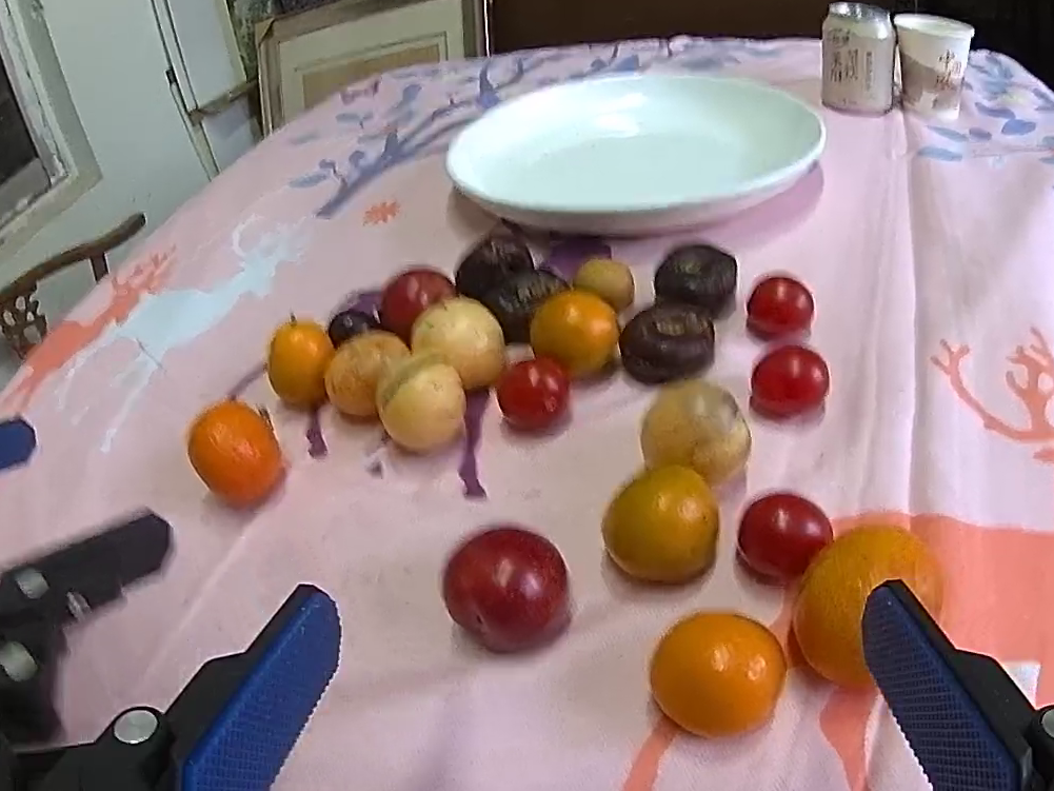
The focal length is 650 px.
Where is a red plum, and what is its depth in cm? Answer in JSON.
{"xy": [505, 587], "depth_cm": 17.9}
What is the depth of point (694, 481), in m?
0.200
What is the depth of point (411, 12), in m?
1.180
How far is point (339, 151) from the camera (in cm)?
56.3
